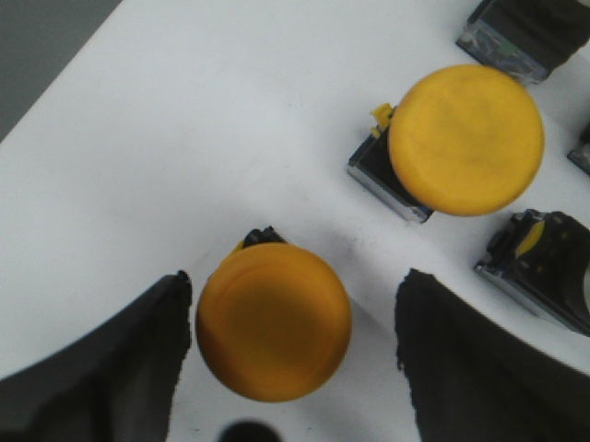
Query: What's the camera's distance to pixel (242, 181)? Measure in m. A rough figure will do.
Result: 0.19 m
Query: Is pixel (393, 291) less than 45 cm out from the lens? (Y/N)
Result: Y
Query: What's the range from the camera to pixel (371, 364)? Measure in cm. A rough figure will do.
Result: 18 cm
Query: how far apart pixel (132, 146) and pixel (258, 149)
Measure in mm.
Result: 51 mm
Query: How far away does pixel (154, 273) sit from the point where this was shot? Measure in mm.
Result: 183 mm
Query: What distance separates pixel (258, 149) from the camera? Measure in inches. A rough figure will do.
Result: 7 in
